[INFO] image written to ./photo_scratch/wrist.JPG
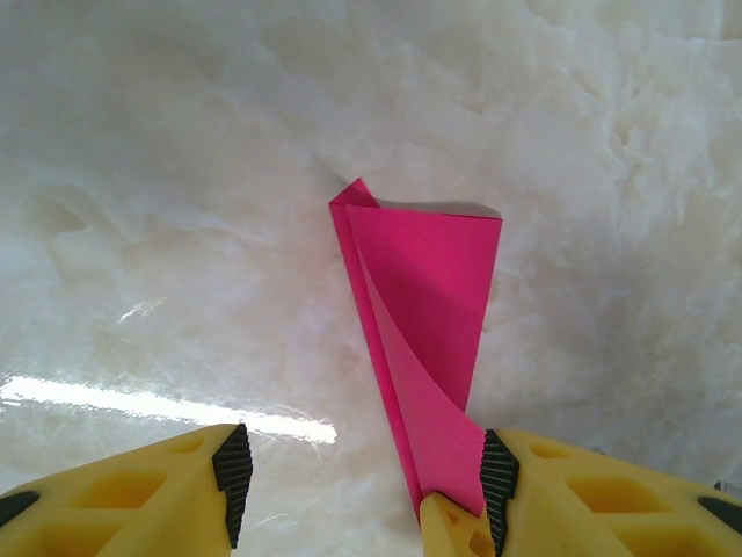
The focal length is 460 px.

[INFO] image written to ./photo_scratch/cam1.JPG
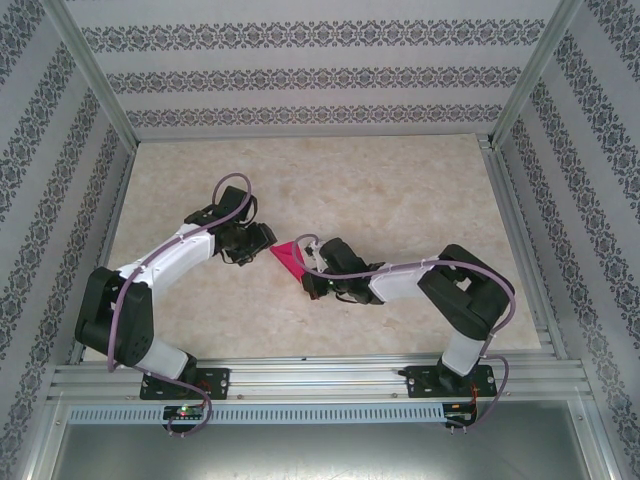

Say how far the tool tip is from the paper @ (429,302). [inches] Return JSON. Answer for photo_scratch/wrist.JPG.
{"answer_in": 4.1}
